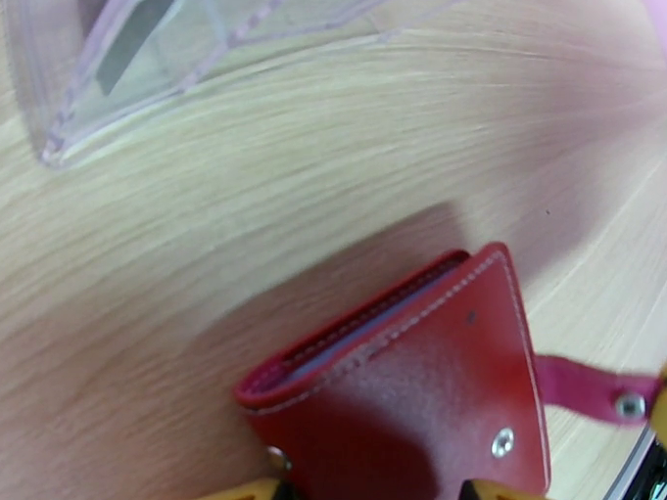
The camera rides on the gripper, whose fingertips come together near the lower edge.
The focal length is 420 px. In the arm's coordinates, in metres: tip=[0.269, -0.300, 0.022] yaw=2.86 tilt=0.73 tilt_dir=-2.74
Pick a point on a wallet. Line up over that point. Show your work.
Wallet: at (409, 399)
Where the gripper would land: (378, 496)
Gap right in the picture: about 0.006 m
Gap up in the picture: about 0.025 m
Picture right, in the arm's axes = (cos(yaw), sin(yaw)) = (cos(2.86), sin(2.86)) = (-0.961, 0.278)
Picture up, in the arm's axes = (-sin(yaw), cos(yaw)) = (-0.278, -0.961)
Move = gap right * picture right + gap up * picture up = 0.006 * (-0.961, 0.278) + 0.025 * (-0.278, -0.961) = (-0.013, -0.022) m
New position = tip + move = (0.269, -0.300) + (-0.013, -0.022) = (0.256, -0.322) m
Distance to move = sqrt((-0.013)^2 + (-0.022)^2) = 0.026 m
Already lined up (within 0.02 m)? 0.026 >= 0.02, so no
